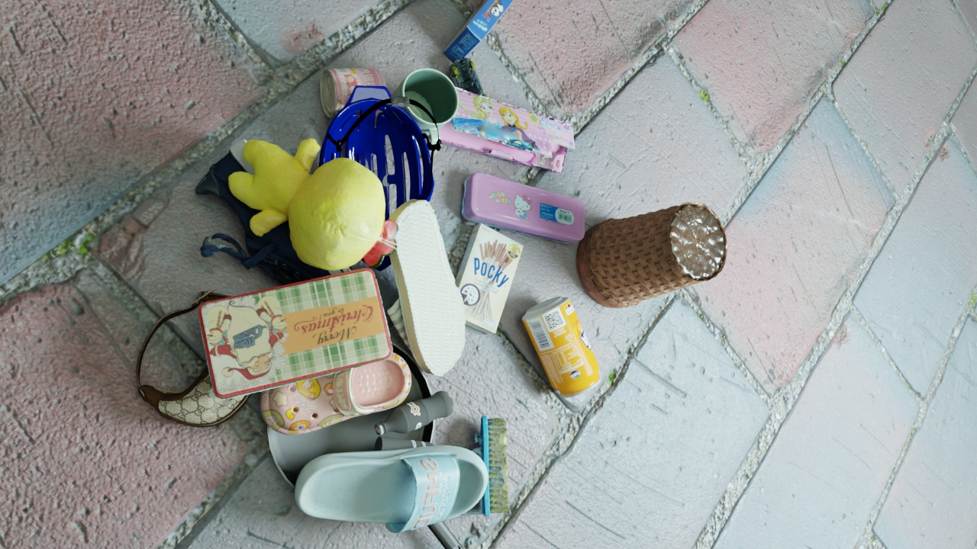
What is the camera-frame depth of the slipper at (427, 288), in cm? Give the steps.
Edges: (397, 208), (447, 372)
Physical span across the line of sight ≈ 22.7 cm
Span in pixels = √((447 − 397)² + (372 − 208)²) = 171 px
Focal length ≈ 700 px
Distance from the camera = focal length × physical span ÷ span in pixels = 700 × 22.7 ÷ 171 = 92.9 cm
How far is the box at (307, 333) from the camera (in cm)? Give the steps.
Edges: (206, 355), (385, 316)
Physical span across the line of sight ≈ 21.5 cm
Span in pixels = √((385 − 206)² + (355 − 316)²) = 183 px
Distance from the camera = focal length × physical span ÷ span in pixels = 700 × 21.5 ÷ 183 = 82.2 cm
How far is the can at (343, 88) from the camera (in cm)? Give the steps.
Edges: (321, 106), (379, 71)
Physical span across the line of sight ≈ 9.5 cm
Span in pixels = √((379 − 321)² + (106 − 71)²) = 68 px
Distance from the camera = focal length × physical span ÷ span in pixels = 700 × 9.5 ÷ 68 = 97.8 cm
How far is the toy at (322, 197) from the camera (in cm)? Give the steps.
Edges: (234, 172), (389, 253)
Physical span across the line of sight ≈ 20.3 cm
Span in pixels = √((389 − 234)² + (253 − 172)²) = 175 px
Distance from the camera = focal length × physical span ÷ span in pixels = 700 × 20.3 ÷ 175 = 81.2 cm
